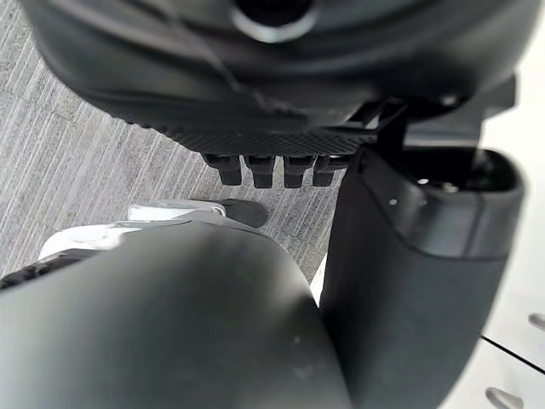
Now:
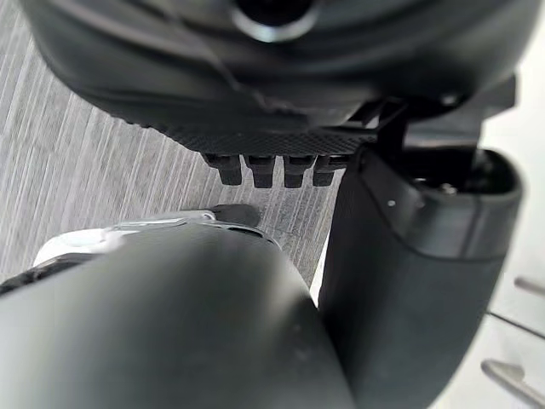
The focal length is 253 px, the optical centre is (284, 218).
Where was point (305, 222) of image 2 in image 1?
[309, 228]
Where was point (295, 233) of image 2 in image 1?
[300, 237]
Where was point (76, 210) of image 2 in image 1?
[84, 181]
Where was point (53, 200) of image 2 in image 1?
[62, 168]
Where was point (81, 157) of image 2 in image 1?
[98, 130]
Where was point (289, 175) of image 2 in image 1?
on the gripper
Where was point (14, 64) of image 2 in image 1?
hidden
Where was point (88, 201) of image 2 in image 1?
[98, 175]
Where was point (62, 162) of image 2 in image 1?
[78, 132]
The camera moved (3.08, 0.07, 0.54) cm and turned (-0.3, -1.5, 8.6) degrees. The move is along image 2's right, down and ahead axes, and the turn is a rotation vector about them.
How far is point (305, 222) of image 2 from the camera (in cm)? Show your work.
In image 1: (309, 228)
Lens distortion: small
Without the rotation = (309, 228) rotated by (0.3, 1.5, -8.6) degrees = (317, 222)
Disparity in x = 317 - 305 = 12 px
Pixels from centre = 317 - 284 = 33 px
Depth = (focal length * move right - pixels from centre * move ahead) / disparity = (253 * 3.08 - 33 * 0.54) / 12 = (779.24 - 17.82) / 12 = 761.42 / 12 = 63.5 cm
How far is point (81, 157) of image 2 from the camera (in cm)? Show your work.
In image 1: (98, 130)
Lens distortion: small
Without the rotation = (98, 130) rotated by (0.3, 1.5, -8.6) degrees = (97, 158)
Disparity in x = 97 - 81 = 16 px
Pixels from centre = 97 - 284 = -187 px
Depth = (focal length * move right - pixels from centre * move ahead) / disparity = (253 * 3.08 - (-187) * 0.54) / 16 = (779.24 - (-100.98)) / 16 = 880.22 / 16 = 55.0 cm
